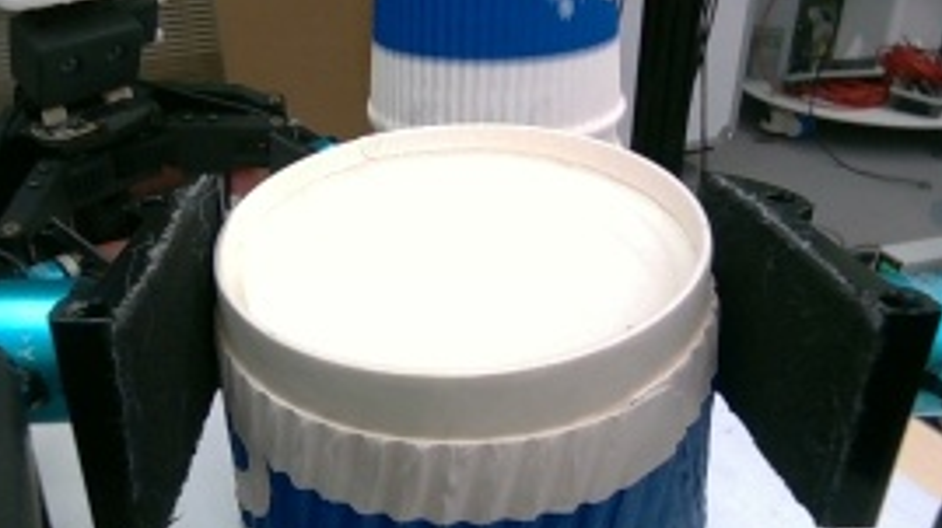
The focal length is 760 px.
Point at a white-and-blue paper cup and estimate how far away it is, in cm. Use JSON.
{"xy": [467, 323], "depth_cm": 8.5}
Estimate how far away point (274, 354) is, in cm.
8.1
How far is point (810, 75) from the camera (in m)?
2.780
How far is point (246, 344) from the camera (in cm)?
8.4
